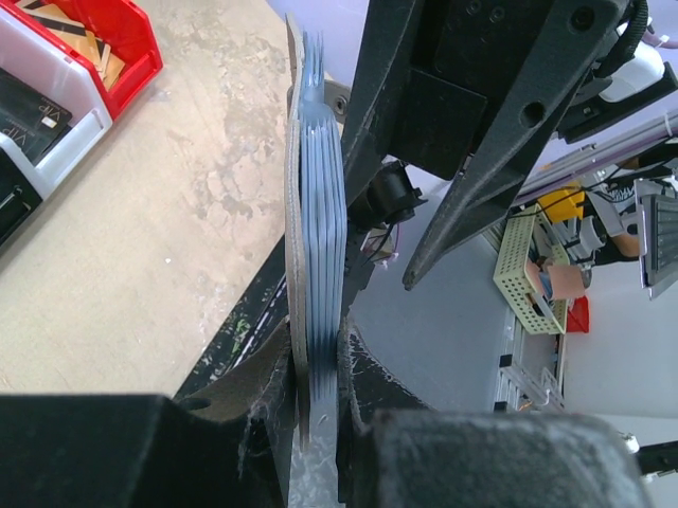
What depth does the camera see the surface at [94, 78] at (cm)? About 41.3 centimetres.
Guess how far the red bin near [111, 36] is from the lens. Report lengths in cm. Maybe 49.4 centimetres.
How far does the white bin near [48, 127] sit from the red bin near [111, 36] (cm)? It comes to 15.4 centimetres.
